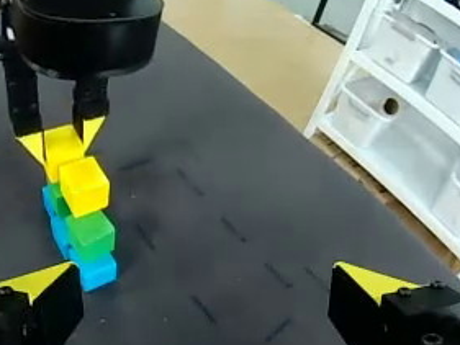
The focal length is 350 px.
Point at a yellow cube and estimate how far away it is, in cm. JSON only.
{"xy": [82, 179], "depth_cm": 24.0}
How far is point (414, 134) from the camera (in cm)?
172.4
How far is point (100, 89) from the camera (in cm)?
24.5
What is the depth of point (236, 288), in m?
0.303
